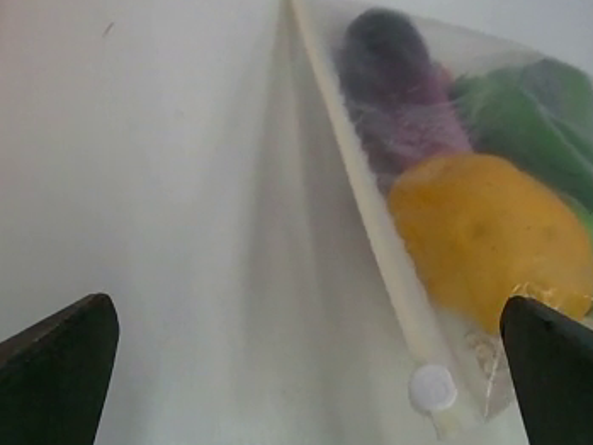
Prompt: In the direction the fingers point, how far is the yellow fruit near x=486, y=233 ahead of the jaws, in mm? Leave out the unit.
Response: 87

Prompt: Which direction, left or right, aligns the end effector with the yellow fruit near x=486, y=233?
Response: right

